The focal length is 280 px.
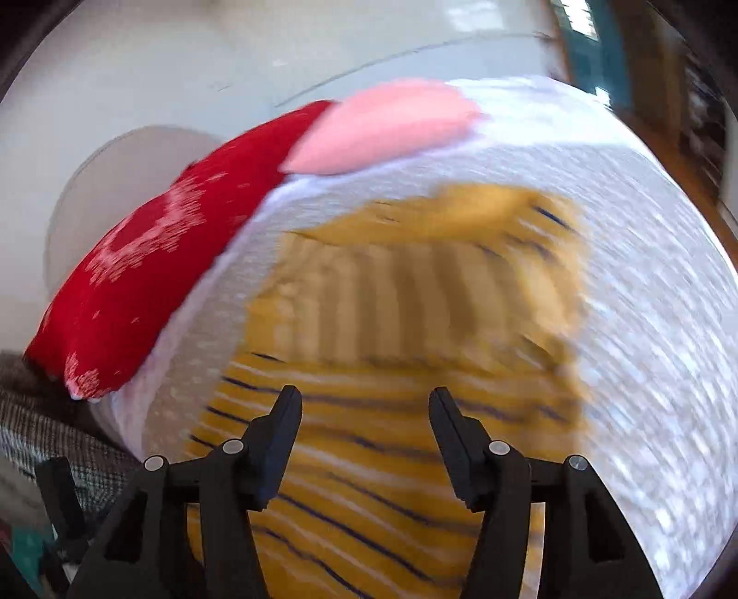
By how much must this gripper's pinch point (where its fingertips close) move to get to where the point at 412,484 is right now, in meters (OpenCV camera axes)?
(0.030, 0.071, 0.029)

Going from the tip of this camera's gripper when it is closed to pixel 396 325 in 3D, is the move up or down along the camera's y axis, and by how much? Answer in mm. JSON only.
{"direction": "up", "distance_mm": 30}

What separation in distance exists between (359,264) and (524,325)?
0.605 ft

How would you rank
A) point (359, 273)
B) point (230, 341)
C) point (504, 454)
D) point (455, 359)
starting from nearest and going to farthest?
point (504, 454) → point (455, 359) → point (359, 273) → point (230, 341)

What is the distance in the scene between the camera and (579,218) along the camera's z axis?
0.771 ft

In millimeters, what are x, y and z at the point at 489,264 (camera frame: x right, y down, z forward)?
(111, -47, 231)

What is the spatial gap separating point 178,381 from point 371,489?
1.142 ft

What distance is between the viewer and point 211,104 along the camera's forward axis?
1.288 meters

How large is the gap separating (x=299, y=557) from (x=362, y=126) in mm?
599

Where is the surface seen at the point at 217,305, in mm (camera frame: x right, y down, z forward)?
(-251, -20, 439)

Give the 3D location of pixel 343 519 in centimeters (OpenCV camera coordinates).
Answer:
(-1.4, 13.8, 15.7)

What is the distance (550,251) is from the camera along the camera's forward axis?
21.4 centimetres

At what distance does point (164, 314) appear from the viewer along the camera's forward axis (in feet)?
1.626

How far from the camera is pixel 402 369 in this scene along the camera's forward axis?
0.708ft

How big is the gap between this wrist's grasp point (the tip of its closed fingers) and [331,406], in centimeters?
10.4

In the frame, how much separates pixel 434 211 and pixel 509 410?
234 millimetres

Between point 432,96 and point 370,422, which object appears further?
point 432,96

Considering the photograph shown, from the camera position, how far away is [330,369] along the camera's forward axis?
0.248 m

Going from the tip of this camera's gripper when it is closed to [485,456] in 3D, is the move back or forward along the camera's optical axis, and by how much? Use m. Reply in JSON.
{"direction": "back", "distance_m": 0.060}

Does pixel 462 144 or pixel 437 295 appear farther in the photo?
pixel 462 144

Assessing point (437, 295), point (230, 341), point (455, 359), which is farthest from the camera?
point (230, 341)

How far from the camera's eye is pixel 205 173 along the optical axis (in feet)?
1.782

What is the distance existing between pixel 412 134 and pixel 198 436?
56.5 centimetres

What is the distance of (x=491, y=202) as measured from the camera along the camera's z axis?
0.908 feet

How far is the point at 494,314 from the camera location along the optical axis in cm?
19.7

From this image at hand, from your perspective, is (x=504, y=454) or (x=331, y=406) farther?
(x=331, y=406)

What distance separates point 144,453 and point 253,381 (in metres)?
0.258
